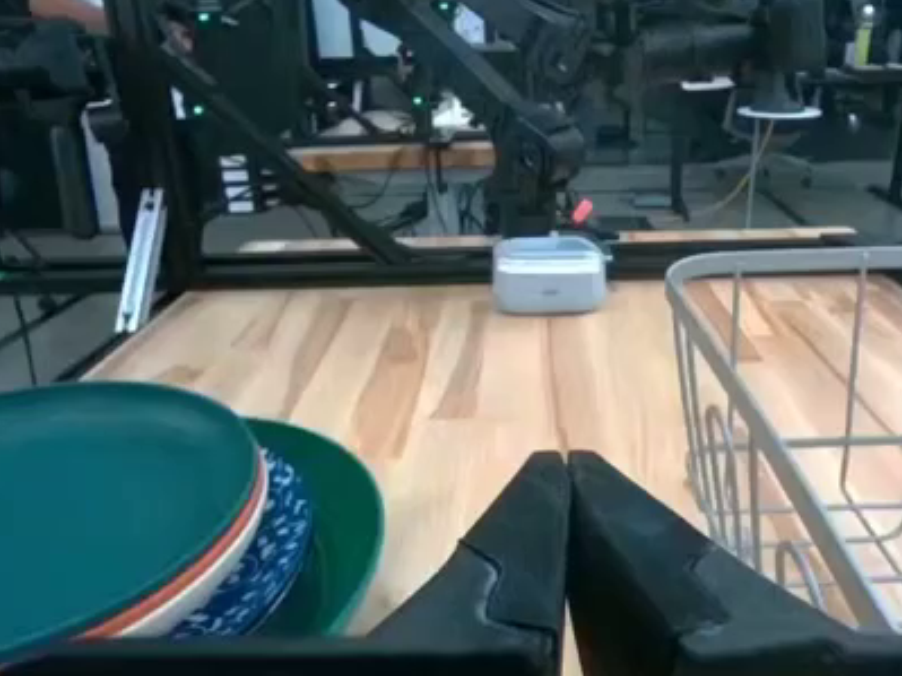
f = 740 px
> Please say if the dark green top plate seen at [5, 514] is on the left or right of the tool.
Should be left.
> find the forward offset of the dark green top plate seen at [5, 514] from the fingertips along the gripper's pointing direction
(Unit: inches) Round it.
Roughly 7 inches ahead of the tips.
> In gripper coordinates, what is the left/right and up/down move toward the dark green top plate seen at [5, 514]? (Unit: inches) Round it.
Go 9 inches to the left and 5 inches down.
